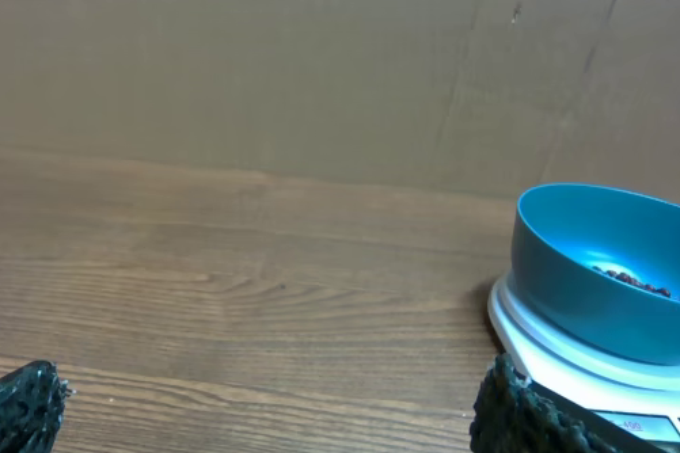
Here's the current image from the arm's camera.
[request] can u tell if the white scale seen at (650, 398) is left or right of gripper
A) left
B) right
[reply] B
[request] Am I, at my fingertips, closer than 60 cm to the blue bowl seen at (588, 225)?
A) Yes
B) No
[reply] A
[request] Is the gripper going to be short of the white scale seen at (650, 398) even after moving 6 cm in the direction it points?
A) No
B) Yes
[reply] B
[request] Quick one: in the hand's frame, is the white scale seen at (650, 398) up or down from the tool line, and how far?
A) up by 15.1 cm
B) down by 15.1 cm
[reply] B
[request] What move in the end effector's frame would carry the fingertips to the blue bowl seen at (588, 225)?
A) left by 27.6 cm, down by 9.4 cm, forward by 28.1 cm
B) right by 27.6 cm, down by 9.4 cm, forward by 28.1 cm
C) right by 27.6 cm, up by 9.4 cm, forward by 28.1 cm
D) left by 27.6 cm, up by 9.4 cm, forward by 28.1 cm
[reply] B
